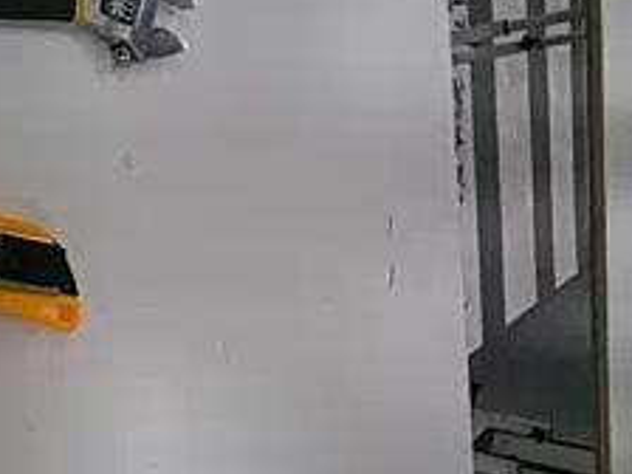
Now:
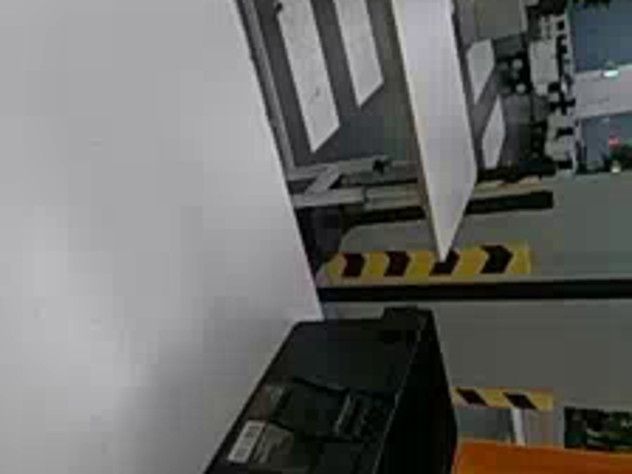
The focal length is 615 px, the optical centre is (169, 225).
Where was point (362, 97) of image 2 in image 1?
[513, 313]
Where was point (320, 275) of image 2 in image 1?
out of view
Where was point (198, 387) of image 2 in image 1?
out of view
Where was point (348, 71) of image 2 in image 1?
[502, 286]
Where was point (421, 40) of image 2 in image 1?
[629, 332]
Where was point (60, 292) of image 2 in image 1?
out of view
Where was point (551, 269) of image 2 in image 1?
out of view
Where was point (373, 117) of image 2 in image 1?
[520, 338]
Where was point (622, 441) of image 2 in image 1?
out of view
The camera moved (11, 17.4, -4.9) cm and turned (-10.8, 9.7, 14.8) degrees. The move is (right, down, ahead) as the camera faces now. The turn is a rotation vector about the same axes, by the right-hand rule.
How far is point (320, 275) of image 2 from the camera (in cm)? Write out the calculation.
Match in image 1: out of view, so can't triangulate
Depth by eye: about 272.1 cm
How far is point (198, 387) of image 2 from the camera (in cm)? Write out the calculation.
Match in image 1: out of view, so can't triangulate
Depth by eye: about 53.4 cm
